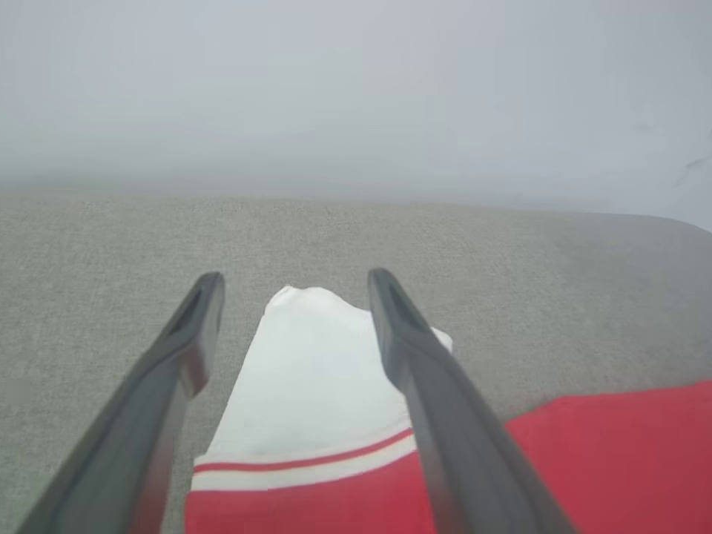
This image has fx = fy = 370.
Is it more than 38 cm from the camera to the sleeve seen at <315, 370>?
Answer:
no
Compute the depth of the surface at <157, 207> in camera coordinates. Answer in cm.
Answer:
32.8 cm
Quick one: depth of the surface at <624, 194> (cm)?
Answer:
73.2 cm
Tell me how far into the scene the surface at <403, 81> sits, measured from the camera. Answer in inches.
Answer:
18.0 in
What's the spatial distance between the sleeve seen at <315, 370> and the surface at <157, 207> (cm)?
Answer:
22.2 cm
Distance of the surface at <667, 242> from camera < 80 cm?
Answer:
yes
